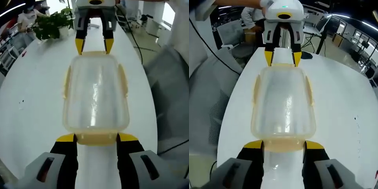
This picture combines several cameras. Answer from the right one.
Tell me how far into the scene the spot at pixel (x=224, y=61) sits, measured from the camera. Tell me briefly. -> 28.0 centimetres.
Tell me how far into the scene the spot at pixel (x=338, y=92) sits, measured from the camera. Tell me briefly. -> 36.4 centimetres.
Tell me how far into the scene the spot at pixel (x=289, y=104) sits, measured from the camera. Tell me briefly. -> 20.3 centimetres.
